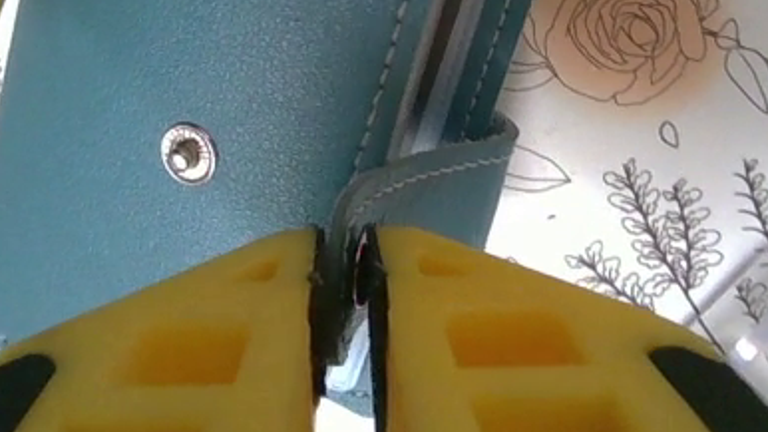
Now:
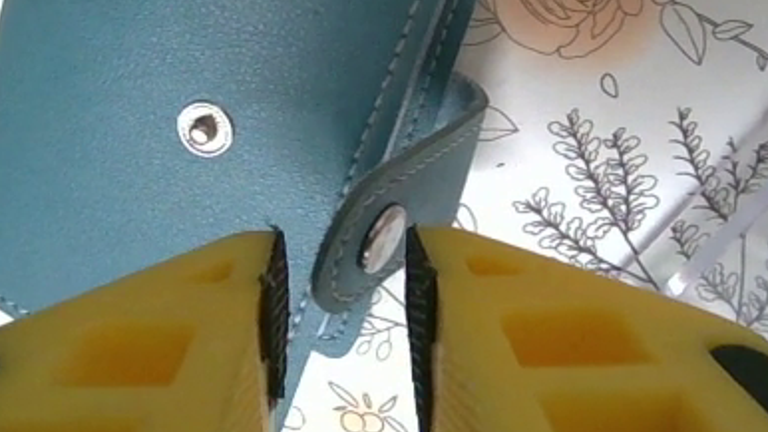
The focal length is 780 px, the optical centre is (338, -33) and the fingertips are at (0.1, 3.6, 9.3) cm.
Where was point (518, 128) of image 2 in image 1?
[570, 178]
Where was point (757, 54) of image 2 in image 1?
out of view
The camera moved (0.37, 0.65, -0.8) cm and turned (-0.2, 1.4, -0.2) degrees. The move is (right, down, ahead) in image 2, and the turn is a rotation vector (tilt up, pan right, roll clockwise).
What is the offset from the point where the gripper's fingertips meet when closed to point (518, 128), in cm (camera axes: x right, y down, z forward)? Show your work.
Same point in image 1: (570, 178)
Lens distortion: small
Without the rotation = (570, 178) rotated by (0.2, -1.4, 0.2) degrees = (548, 174)
Disparity in y = 174 - 128 = 46 px
Pixels from centre = 174 - (-33) = 207 px
Depth = (focal length × move down - pixels from centre × move ahead) / disparity = (780 × 0.65 - 207 × (-0.8)) / 46 = (507 - (-165.6)) / 46 = 672.6 / 46 = 14.6 cm
Right of the camera = (x - centre x) × depth / focal length = (518 - 338) × 14.6 / 780 = 3.4 cm
Down from the camera = (y - centre y) × depth / focal length = (128 - (-33)) × 14.6 / 780 = 3.0 cm
From the fingertips = (right, down, depth) - fingertips = (3.4, 3.0, 14.6) - (0.1, 3.6, 9.3) = (3.3, -0.6, 5.3) cm
Is that point where the fingertips would close? no
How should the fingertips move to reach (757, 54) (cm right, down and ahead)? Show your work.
Same point in image 1: out of view, so can't triangulate
Depth by eye ≈ 13.5 cm
Right of the camera = (x - centre x) × depth / focal length = (757 - 338) × 13.5 / 780 = 7.3 cm
Down from the camera = (y - centre y) × depth / focal length = (54 - (-33)) × 13.5 / 780 = 1.5 cm
From the fingertips = (right, down, depth) - fingertips = (7.3, 1.5, 13.5) - (0.1, 3.6, 9.3) = (7.2, -2.1, 4.2) cm
Is that point where the fingertips would close? no
